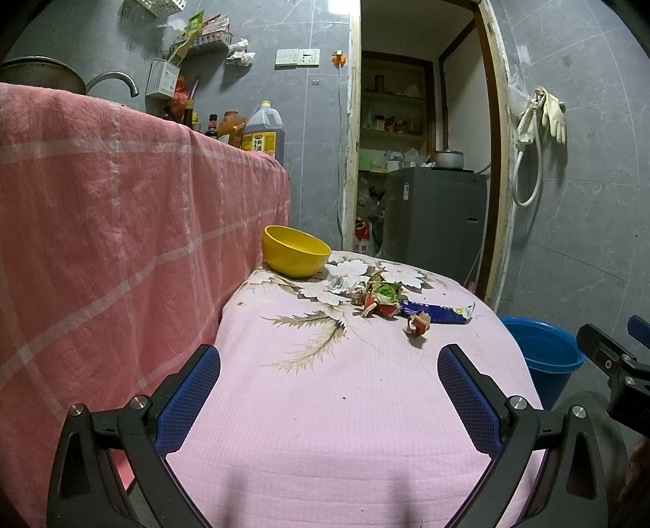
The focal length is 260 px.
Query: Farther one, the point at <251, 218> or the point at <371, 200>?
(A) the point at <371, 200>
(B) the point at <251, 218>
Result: A
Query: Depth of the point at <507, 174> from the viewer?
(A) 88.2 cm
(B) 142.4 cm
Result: A
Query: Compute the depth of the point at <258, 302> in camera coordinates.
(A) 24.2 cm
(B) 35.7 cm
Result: B
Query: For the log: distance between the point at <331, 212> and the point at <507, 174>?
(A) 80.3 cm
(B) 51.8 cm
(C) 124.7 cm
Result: A
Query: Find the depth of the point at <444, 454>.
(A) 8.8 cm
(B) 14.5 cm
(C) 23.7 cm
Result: B
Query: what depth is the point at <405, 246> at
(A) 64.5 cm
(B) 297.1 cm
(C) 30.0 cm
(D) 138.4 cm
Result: D
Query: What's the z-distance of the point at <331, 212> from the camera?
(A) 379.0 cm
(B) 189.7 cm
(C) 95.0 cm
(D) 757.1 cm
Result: C
